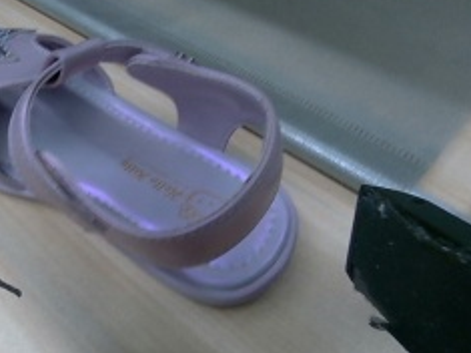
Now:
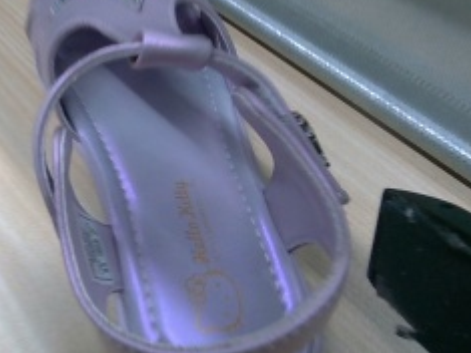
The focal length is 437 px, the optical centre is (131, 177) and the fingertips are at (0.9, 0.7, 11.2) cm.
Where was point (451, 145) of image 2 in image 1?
[333, 159]
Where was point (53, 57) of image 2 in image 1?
out of view
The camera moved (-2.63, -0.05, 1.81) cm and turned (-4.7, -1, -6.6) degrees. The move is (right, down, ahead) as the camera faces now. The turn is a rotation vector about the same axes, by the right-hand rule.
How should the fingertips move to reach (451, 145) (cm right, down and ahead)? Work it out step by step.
Match in image 1: (333, 159)
Lens distortion: small
With the camera's turn undone = (333, 159) rotated by (4.7, 1, 6.6) degrees = (346, 147)
Shift in x = 346 - 451 = -105 px
Pixels from centre = 346 - 131 = 215 px
Depth = (focal length * move right - pixels from centre * move ahead) / shift = (437 * (-2.63) - 215 * 1.81) / (-105) = (-1149.31 - 389.15) / (-105) = -1538.46 / (-105) = 14.7 cm
Right of the camera = (x - centre x) * depth / focal length = (451 - 131) * 14.7 / 437 = 10.8 cm
Down from the camera = (y - centre y) * depth / focal length = (145 - 177) * 14.7 / 437 = -1.1 cm
Offset = (right, down, depth) - fingertips = (10.8, -1.1, 14.7) - (0.9, 0.7, 11.2) = (9.9, -1.8, 3.5) cm
Would the fingertips close on that exact spot? no
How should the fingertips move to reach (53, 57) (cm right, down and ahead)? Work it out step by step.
Match in image 1: out of view, so can't triangulate
Depth by eye ~ 13.0 cm
Right of the camera = (x - centre x) * depth / focal length = (53 - 131) * 13.0 / 437 = -2.3 cm
Down from the camera = (y - centre y) * depth / focal length = (57 - 177) * 13.0 / 437 = -3.6 cm
Offset = (right, down, depth) - fingertips = (-2.3, -3.6, 13.0) - (0.9, 0.7, 11.2) = (-3.2, -4.3, 1.8) cm
Would the fingertips close on that exact spot? no
